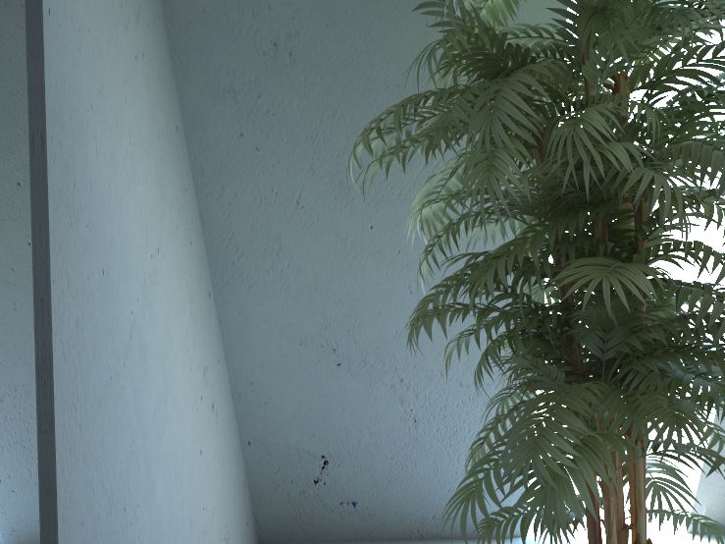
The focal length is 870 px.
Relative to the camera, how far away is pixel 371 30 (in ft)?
8.04

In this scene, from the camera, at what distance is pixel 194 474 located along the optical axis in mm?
2552

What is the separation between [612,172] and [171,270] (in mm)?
1289

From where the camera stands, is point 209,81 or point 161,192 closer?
point 161,192

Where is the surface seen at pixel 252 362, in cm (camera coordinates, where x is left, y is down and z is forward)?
(40, 33, 313)

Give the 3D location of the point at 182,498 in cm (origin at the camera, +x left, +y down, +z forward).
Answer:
(50, 63, 239)

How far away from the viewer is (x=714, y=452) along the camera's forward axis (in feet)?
5.90

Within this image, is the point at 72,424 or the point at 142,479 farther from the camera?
the point at 142,479

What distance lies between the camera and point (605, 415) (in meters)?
1.74

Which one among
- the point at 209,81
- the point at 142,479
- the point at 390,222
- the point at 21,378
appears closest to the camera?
the point at 21,378

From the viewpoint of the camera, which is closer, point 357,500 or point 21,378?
point 21,378

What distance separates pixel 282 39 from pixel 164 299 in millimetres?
807

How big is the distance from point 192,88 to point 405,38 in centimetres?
64

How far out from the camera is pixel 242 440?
3.35 m

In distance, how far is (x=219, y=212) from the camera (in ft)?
9.11

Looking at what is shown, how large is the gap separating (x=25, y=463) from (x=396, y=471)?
7.26ft

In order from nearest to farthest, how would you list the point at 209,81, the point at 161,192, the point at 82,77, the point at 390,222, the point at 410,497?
1. the point at 82,77
2. the point at 161,192
3. the point at 209,81
4. the point at 390,222
5. the point at 410,497

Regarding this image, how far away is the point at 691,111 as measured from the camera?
1816 millimetres

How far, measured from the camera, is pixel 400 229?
282 cm

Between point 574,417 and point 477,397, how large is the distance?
1.75 meters

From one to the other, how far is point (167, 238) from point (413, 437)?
143 centimetres

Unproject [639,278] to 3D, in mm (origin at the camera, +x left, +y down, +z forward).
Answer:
(-445, 10, 1423)

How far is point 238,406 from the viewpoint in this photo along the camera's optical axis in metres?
3.25
